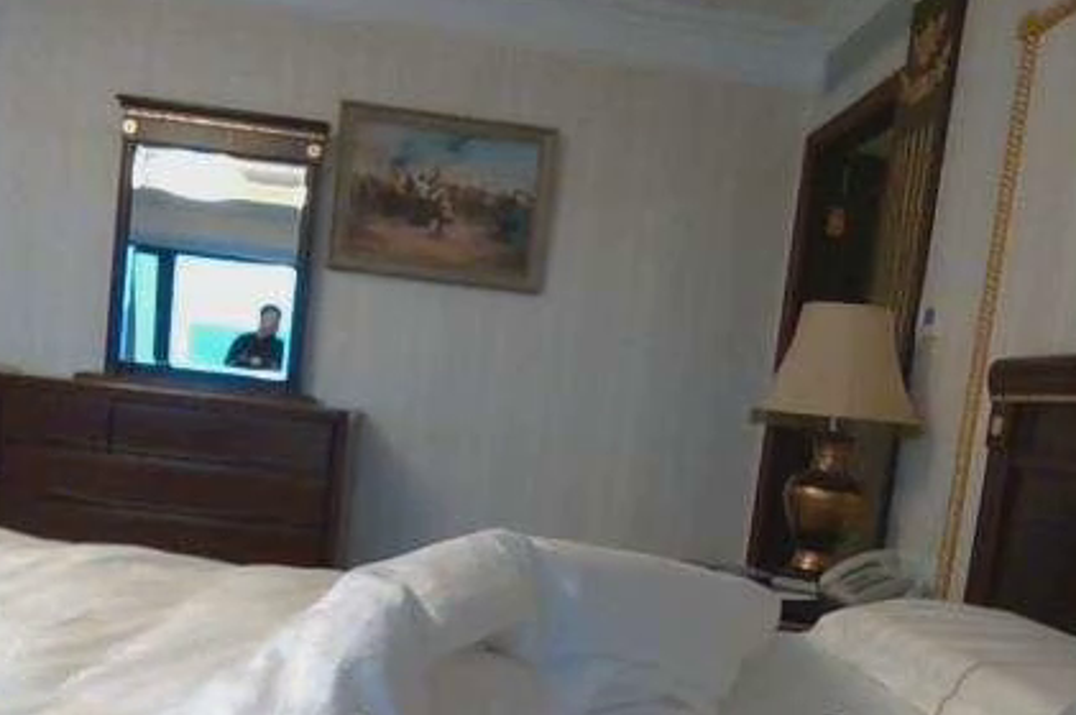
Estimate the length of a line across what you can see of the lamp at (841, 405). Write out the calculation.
Physical size ≈ 57.6 cm
Edges: (787, 520), (887, 310)
Size in pixels = √((887 − 787)² + (520 − 310)²) = 233 px
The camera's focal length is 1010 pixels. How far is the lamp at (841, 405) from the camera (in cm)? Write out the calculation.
Distance = focal length × physical size / size in pixels = 1010 × 57.6 / 233 = 249.7 cm
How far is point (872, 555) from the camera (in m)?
2.334
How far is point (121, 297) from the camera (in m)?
3.502
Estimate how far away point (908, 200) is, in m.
2.733
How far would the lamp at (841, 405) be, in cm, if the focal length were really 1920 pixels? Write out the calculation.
Distance = focal length × physical size / size in pixels = 1920 × 57.6 / 233 = 474.6 cm
